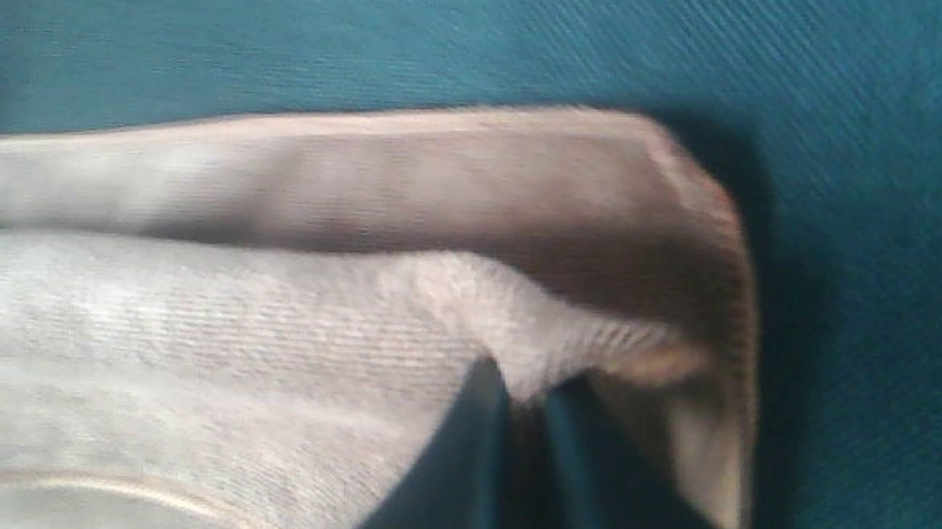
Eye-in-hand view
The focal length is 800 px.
[request] the towel seen at (243, 319) less than 5 cm from the end effector fingertips
Return a boolean.
[reply] false
